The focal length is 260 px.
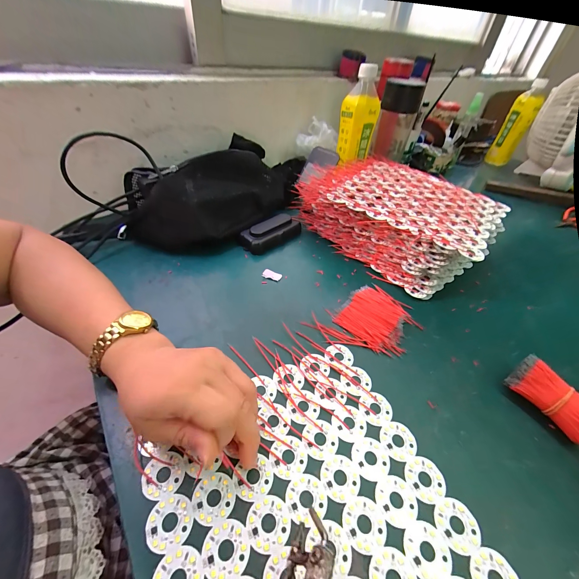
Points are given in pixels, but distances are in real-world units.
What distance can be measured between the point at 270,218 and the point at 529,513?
0.433m

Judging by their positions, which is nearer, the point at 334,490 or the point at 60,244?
the point at 334,490

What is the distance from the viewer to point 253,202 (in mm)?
441

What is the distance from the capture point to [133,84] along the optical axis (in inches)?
15.77

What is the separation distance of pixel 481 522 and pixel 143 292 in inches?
15.48

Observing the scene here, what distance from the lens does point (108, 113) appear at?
39.8 centimetres

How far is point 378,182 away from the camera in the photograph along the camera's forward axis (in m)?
0.433

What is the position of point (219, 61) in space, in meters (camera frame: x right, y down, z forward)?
(-0.129, -0.422, 0.490)

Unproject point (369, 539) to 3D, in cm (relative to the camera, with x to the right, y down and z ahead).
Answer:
(5.6, 17.6, 18.5)

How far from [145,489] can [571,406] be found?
1.195ft

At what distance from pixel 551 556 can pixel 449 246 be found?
0.277 metres

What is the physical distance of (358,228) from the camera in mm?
406

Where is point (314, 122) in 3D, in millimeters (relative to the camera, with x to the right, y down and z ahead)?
(54, -352, 556)

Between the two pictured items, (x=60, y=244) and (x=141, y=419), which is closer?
(x=141, y=419)

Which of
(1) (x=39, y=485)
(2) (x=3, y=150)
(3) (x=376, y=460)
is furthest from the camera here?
(2) (x=3, y=150)

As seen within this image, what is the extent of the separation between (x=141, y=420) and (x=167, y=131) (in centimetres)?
47.1

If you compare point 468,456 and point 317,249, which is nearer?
point 468,456

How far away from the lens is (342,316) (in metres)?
0.328

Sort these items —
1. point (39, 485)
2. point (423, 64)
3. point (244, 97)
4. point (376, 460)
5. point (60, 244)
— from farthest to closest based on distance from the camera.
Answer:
1. point (423, 64)
2. point (244, 97)
3. point (60, 244)
4. point (39, 485)
5. point (376, 460)

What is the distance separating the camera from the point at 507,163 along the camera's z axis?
2.564 feet

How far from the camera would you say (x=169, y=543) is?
0.582 ft

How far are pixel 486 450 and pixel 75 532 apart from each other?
36.3cm

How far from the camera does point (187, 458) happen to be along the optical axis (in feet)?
0.697
